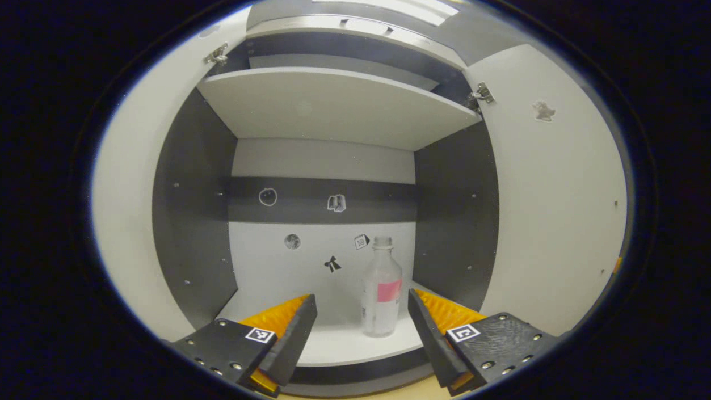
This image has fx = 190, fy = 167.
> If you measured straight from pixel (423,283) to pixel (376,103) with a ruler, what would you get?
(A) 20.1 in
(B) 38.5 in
A
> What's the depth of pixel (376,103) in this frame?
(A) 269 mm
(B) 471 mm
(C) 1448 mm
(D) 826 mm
A
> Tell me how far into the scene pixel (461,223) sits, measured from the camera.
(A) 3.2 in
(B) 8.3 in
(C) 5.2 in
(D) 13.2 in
D
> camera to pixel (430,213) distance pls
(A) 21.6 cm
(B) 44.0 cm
B
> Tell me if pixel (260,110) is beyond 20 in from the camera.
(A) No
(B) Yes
A
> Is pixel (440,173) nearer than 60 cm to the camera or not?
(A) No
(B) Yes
B
